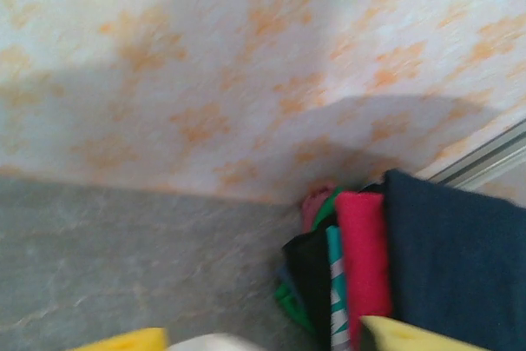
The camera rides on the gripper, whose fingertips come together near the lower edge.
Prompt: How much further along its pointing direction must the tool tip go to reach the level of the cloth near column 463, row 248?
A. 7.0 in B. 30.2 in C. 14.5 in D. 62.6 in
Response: A.

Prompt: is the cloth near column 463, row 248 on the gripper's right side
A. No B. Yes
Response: B.

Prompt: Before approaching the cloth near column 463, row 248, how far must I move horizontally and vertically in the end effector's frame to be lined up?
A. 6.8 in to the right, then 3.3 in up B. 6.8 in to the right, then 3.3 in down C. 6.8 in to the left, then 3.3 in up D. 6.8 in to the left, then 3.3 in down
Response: B.

